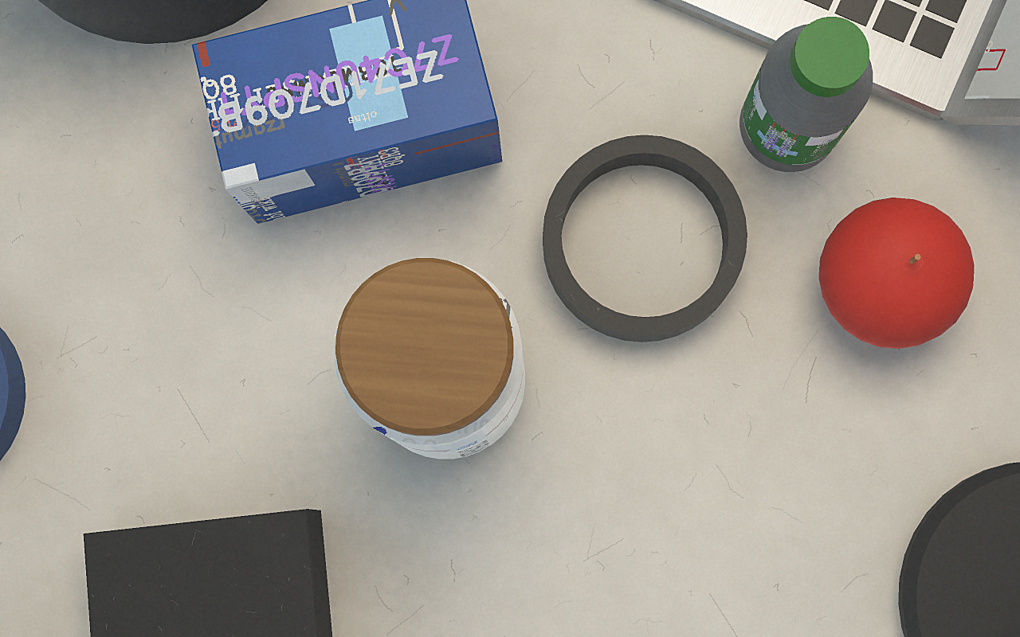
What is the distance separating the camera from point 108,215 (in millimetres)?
742

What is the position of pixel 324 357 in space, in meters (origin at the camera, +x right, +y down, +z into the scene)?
(-0.087, 0.018, 0.730)

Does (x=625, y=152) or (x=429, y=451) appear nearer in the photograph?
(x=429, y=451)

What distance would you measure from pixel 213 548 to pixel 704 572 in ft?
0.726

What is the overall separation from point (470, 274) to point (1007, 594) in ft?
0.956

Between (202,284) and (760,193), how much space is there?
0.267 meters

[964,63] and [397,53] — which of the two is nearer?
[397,53]

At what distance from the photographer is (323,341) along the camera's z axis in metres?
0.731

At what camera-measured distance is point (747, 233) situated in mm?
710

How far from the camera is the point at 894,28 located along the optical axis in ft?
2.404

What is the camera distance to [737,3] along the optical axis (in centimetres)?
73.7

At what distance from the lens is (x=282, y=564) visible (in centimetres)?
67.4

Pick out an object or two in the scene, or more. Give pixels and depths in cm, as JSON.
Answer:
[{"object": "bottle", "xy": [806, 94], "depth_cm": 64.5}]

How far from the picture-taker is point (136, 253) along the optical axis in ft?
2.425

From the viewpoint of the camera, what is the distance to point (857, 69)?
630 mm

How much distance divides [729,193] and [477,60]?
133 millimetres

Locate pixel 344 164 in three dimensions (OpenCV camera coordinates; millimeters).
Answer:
(-71, -66, 673)

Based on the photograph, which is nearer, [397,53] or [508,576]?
[397,53]
